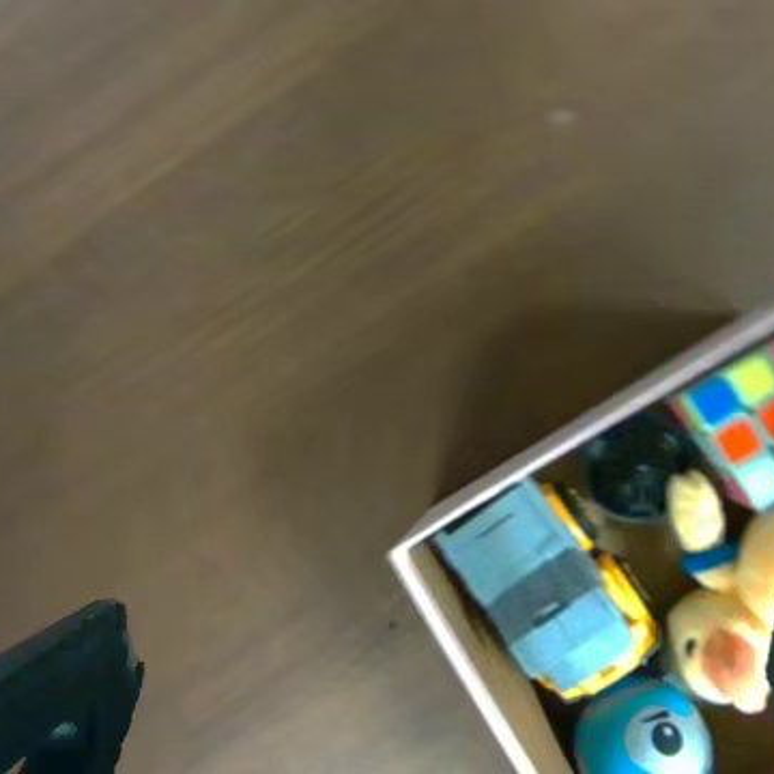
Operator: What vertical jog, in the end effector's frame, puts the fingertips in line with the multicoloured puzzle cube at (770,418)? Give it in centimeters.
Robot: 6.2 cm down
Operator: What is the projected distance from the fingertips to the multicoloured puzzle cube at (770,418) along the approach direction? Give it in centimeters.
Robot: 17.7 cm
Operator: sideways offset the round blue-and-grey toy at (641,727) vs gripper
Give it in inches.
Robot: 3.1 in right
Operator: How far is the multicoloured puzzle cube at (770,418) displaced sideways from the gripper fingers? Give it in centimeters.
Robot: 12.6 cm right
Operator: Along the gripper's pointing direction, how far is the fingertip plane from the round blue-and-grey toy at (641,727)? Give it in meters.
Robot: 0.136 m
